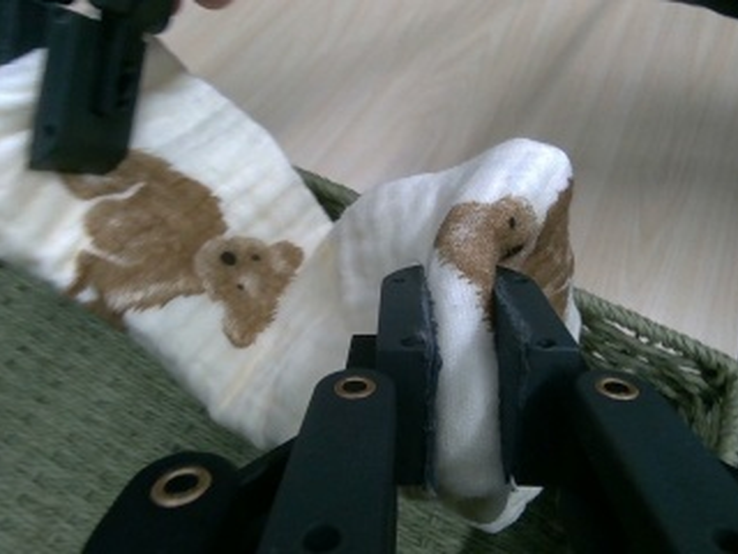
Operator: Please verify whether the lens is less than 1 inch from the spot at pixel (383, 398). Format: JSON
Robot: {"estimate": false}
Operator: I'd like to know the distance between the spot at pixel (669, 211) and the spot at pixel (123, 109). Report lengths in inches. Format: JSON
Robot: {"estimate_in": 13.0}
Operator: Depth of the spot at pixel (561, 72) minus depth of the spot at pixel (411, 349)? Report lengths in inches. Format: JSON
Robot: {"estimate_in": 12.5}
Operator: Give me the direct distance from the spot at pixel (38, 483) to the spot at pixel (383, 398). Report lengths in inches. Format: JSON
Robot: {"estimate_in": 10.0}
